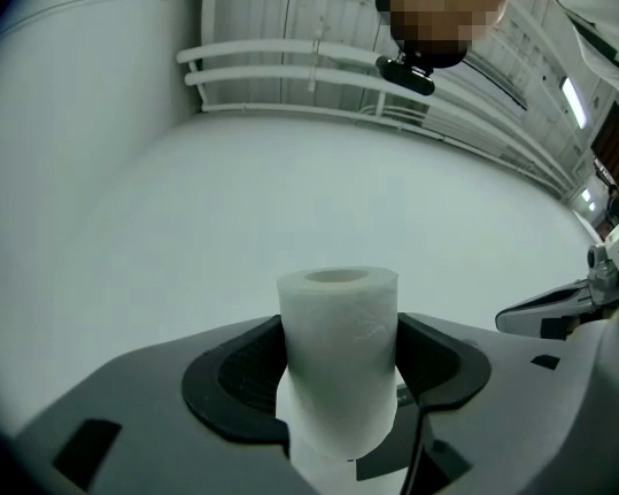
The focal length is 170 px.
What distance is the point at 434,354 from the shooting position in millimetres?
61

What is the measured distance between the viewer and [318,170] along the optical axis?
56.1cm

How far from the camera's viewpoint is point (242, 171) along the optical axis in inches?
21.37

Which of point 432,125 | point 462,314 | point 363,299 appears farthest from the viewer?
point 432,125

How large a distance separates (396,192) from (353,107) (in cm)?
104.3

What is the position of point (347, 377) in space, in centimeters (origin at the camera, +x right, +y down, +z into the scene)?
(1.9, 7.5, 8.6)

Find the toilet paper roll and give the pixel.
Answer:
(340, 350)

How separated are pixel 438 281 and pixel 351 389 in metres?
0.37

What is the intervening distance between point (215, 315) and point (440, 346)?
341 mm

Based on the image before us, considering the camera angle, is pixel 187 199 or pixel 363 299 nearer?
pixel 363 299

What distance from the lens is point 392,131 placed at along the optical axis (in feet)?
2.96

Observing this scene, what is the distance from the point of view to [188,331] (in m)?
0.28

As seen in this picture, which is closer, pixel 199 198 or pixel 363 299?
pixel 363 299

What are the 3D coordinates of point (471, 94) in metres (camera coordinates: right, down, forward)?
(1.238, -1.200, 0.702)

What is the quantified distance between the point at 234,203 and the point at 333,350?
18.15 inches

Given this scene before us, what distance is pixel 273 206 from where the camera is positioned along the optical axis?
1.483 feet

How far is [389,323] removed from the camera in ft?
0.30

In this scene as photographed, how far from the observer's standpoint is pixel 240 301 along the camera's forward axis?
315mm
